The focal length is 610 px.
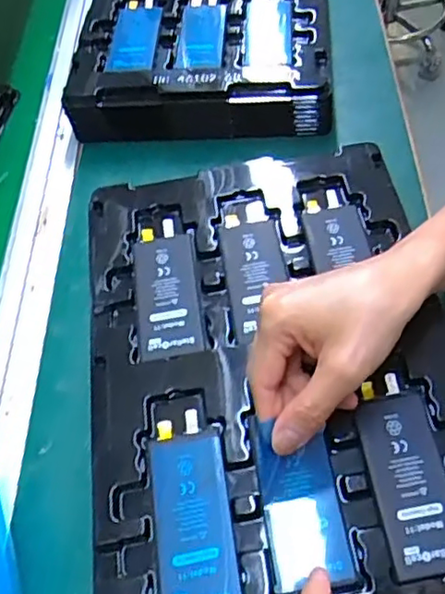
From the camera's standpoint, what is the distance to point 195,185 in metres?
0.470

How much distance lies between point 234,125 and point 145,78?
8.7 centimetres

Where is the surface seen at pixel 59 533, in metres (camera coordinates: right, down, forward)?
(-0.099, 0.144, 0.398)

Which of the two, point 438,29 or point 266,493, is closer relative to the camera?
point 266,493

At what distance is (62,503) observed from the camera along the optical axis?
0.405 m

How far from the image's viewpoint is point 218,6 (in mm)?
569

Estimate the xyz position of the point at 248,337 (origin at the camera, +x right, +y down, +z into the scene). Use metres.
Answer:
(0.017, 0.026, 0.403)

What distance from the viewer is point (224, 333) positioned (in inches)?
15.96

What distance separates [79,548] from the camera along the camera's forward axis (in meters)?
0.392

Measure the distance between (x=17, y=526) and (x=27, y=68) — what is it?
436mm

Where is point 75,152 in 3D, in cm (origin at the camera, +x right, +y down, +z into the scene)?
(-13.2, -13.0, 55.6)

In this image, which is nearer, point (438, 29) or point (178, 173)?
point (178, 173)

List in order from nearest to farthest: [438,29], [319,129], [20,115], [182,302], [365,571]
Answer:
[365,571] → [182,302] → [319,129] → [20,115] → [438,29]

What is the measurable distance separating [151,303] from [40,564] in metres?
0.170

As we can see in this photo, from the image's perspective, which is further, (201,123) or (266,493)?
(201,123)

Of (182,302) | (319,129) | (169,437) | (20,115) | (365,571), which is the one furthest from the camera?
(20,115)

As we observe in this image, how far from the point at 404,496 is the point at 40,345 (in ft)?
0.892

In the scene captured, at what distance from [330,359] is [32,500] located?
216mm

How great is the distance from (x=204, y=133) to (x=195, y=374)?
0.801ft

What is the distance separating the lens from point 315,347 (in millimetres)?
335

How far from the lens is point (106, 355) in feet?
1.334

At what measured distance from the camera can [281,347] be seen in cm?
33.6

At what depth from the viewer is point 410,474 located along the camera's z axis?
1.145 ft
